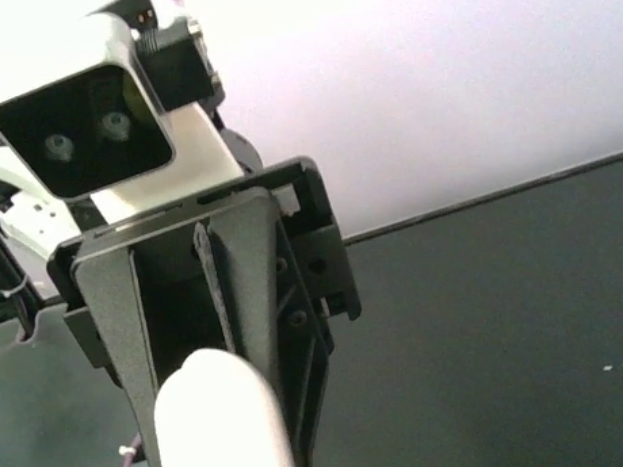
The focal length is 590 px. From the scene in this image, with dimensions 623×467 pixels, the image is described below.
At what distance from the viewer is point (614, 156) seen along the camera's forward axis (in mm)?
820

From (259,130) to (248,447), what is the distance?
629mm

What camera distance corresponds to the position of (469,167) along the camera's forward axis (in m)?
0.842

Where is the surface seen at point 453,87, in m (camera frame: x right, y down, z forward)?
(0.171, -0.179, 0.764)

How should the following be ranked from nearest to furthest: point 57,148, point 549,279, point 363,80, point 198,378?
1. point 198,378
2. point 57,148
3. point 549,279
4. point 363,80

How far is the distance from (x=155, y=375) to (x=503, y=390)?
18.41 inches

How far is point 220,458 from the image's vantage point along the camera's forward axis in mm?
124

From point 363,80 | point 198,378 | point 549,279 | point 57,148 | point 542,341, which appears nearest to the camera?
point 198,378

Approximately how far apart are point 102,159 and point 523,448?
1.526 ft

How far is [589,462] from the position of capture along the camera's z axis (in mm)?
491

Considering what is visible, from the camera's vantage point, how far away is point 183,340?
19.9 cm

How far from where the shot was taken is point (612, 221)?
0.711 metres

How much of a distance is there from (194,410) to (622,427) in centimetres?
48.8

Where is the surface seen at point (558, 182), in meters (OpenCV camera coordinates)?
(0.306, -0.063, 0.784)

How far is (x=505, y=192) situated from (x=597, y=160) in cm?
14.0

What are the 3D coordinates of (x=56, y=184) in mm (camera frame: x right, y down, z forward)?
(-76, -15, 167)

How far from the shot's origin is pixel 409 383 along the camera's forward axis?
0.581 metres

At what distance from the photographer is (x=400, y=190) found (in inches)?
32.87

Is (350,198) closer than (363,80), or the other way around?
(363,80)

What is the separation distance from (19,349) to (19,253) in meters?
0.128

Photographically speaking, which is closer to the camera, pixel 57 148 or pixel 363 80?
pixel 57 148

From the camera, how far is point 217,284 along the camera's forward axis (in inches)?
6.43

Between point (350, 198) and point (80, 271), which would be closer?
point (80, 271)
